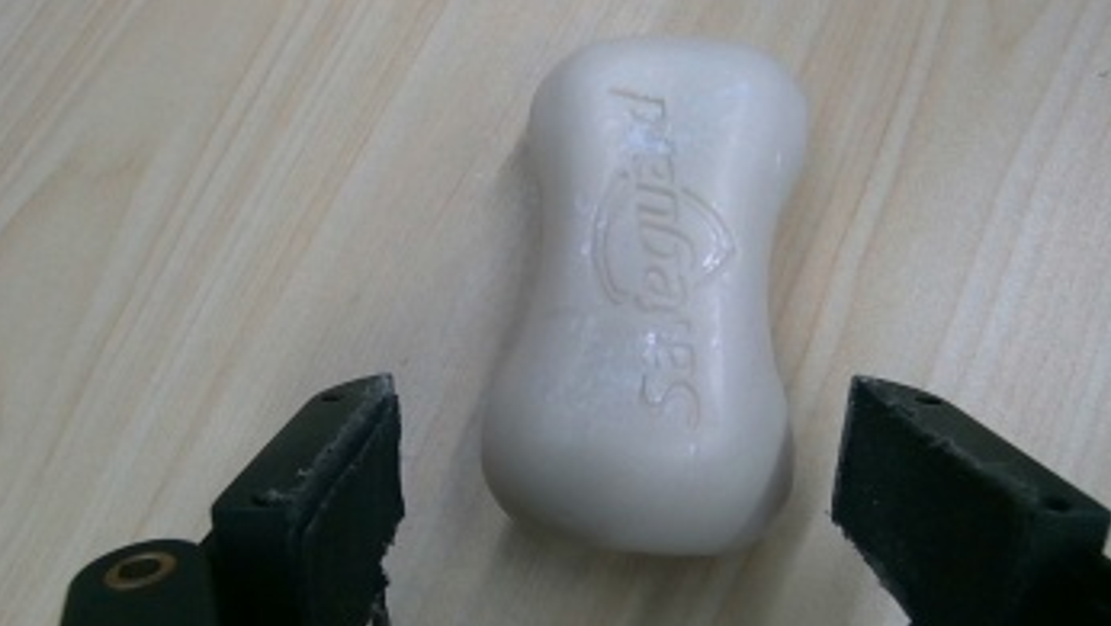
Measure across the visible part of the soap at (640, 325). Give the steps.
Real size ≈ 8.8 cm
Edges: (628, 549), (657, 39)
Apparent size = √((657 - 628)² + (549 - 39)²) = 511 px
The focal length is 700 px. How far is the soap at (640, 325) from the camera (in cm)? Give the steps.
Distance from the camera = focal length × real size / apparent size = 700 × 8.8 / 511 = 12.1 cm
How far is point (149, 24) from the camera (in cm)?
17.3
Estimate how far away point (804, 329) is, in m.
0.137
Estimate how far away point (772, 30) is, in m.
0.153
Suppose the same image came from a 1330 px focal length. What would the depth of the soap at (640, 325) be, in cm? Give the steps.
Distance from the camera = focal length × real size / apparent size = 1330 × 8.8 / 511 = 22.9 cm
